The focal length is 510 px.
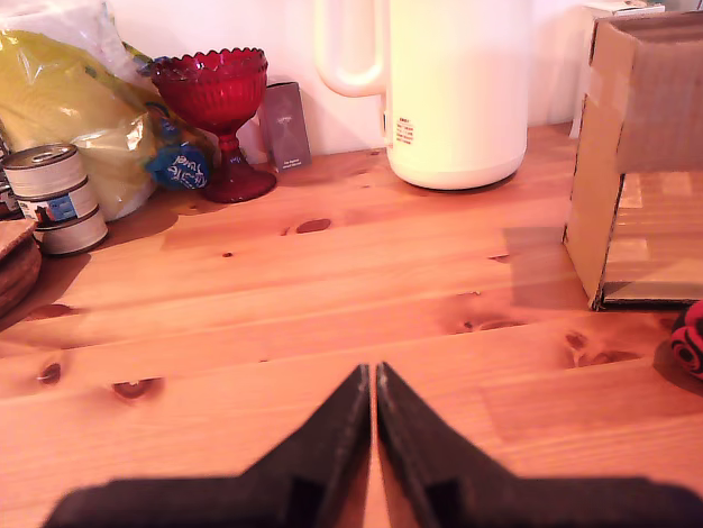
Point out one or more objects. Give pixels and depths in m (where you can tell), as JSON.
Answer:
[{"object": "small dark box", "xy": [284, 124], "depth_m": 0.644}, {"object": "red glass goblet", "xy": [218, 111]}, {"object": "white kettle", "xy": [454, 83], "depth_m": 0.490}, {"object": "footbag", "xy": [693, 342]}, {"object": "yellow bag", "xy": [55, 105], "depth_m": 0.489}]

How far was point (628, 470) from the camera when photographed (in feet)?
0.820

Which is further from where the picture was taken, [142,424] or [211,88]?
[211,88]

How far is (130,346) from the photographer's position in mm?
376

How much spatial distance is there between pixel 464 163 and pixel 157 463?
398 mm

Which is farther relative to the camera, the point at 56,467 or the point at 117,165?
the point at 117,165

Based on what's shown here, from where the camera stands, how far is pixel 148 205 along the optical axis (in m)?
0.606

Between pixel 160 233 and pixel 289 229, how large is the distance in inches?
5.55

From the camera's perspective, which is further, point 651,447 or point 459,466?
point 651,447

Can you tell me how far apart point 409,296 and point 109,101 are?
0.372m

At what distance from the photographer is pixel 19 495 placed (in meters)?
0.274

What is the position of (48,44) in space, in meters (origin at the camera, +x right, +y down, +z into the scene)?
(-0.279, -0.203, 0.470)

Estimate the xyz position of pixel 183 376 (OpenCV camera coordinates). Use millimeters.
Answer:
(-113, 76, 342)

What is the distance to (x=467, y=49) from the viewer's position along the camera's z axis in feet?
1.574

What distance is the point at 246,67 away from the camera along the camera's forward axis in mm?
525

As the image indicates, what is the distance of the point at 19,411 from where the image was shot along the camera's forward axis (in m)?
0.329

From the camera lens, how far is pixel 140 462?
0.285 metres

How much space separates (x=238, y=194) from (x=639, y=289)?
41.9 centimetres
